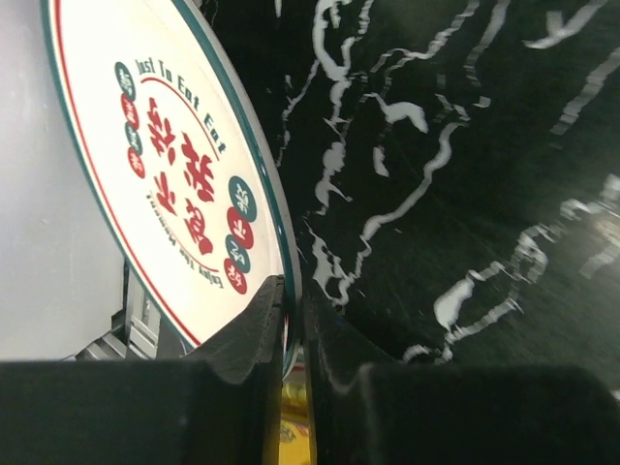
What is the distance between the camera and the spot at (287, 73)?

6.4 inches.

Find the depth of the spot at (261, 167).

4.7 inches.

distance camera the spot at (179, 194)

7.3 inches.

Estimate the extra distance from the camera to the spot at (77, 317) compared with the spot at (387, 288).

7.4 inches.

What depth would a depth sensor at the camera report for the spot at (333, 124)?

6.3 inches.

Find the distance between the spot at (480, 27) and the camera.

4.9 inches.

Determine the distance from the spot at (480, 27) to the spot at (77, 317).

15.1 inches.

